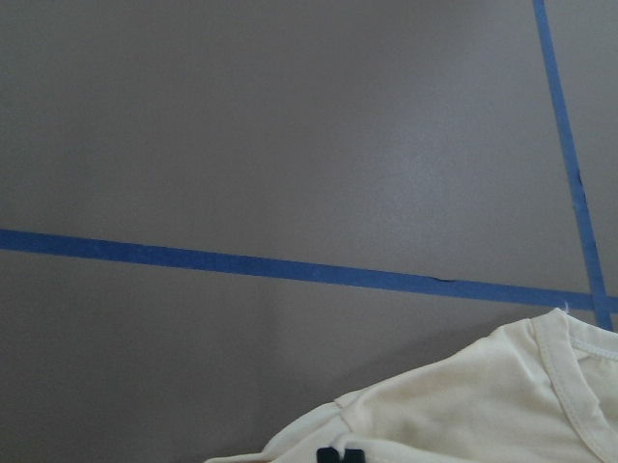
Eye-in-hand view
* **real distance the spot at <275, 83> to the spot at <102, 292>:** 0.16 metres
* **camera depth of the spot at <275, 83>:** 0.28 metres
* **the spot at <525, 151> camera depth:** 0.29 metres
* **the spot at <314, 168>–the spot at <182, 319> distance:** 0.11 metres
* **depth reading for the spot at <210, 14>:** 0.29 metres
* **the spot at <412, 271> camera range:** 0.25 metres
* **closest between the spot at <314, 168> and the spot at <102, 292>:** the spot at <102, 292>
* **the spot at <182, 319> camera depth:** 0.22 metres
